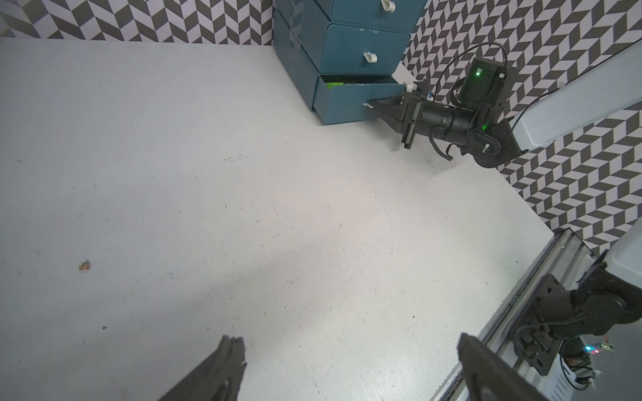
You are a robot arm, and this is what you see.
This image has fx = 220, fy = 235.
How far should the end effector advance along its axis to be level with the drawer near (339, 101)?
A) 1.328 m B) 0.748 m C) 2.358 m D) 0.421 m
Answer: D) 0.421 m
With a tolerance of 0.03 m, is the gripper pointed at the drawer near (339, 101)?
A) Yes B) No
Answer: B) No
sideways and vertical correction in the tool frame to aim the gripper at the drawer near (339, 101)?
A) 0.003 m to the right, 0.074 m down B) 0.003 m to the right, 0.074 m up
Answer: B) 0.003 m to the right, 0.074 m up
